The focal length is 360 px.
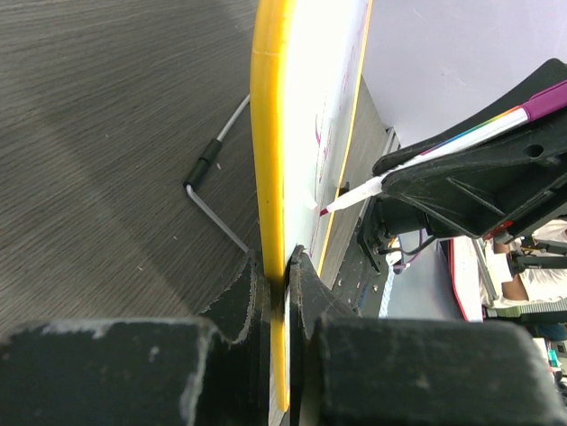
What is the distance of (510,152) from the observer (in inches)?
7.54

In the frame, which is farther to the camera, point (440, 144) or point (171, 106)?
point (171, 106)

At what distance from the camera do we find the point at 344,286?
42.7 centimetres

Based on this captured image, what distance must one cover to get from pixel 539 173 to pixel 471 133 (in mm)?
46

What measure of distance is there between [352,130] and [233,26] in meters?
0.281

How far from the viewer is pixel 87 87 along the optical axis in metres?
0.219

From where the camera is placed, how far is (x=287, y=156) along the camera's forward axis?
3.62 inches

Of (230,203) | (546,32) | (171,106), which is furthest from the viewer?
(546,32)

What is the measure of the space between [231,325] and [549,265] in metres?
1.654

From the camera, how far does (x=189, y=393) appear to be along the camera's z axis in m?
0.030

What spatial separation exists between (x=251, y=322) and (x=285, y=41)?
5.9 cm

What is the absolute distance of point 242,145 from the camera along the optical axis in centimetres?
33.2

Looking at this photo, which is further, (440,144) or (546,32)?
(546,32)

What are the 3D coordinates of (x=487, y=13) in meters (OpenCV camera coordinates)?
(0.351, -0.344, 0.603)

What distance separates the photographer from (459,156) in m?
0.199

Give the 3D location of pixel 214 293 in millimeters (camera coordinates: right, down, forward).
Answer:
(-51, 59, 261)

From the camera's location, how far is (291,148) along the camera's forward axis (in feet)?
0.317

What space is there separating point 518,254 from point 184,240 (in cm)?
154.7

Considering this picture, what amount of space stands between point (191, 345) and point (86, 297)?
187 mm

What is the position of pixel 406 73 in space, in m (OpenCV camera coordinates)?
(0.245, -0.278, 0.703)

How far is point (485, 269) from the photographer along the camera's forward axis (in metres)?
1.130

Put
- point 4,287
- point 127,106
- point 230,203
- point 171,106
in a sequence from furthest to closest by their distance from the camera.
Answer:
point 230,203, point 171,106, point 127,106, point 4,287

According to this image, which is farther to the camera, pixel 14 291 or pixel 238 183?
pixel 238 183
